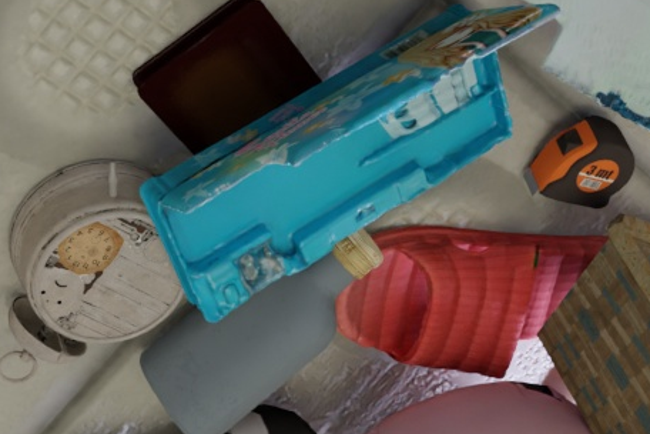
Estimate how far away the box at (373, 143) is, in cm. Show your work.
Edges: (159, 239), (556, 13)
Actual span parallel to the image plane ≈ 25.5 cm
Span in the image = √((556 − 159)² + (239 − 13)²) = 457 px
Focal length ≈ 1310 px
Distance = focal length × actual span ÷ span in the image = 1310 × 25.5 ÷ 457 = 73.1 cm
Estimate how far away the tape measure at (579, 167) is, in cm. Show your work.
Edges: (609, 119), (538, 194)
Actual span parallel to the image plane ≈ 6.8 cm
Span in the image = √((609 − 538)² + (194 − 119)²) = 103 px
Distance = focal length × actual span ÷ span in the image = 1310 × 6.8 ÷ 103 = 86.5 cm
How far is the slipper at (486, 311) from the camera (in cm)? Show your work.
Edges: (338, 332), (604, 238)
Actual span parallel to the image plane ≈ 19.1 cm
Span in the image = √((604 − 338)² + (332 − 238)²) = 282 px
Distance = focal length × actual span ÷ span in the image = 1310 × 19.1 ÷ 282 = 88.7 cm
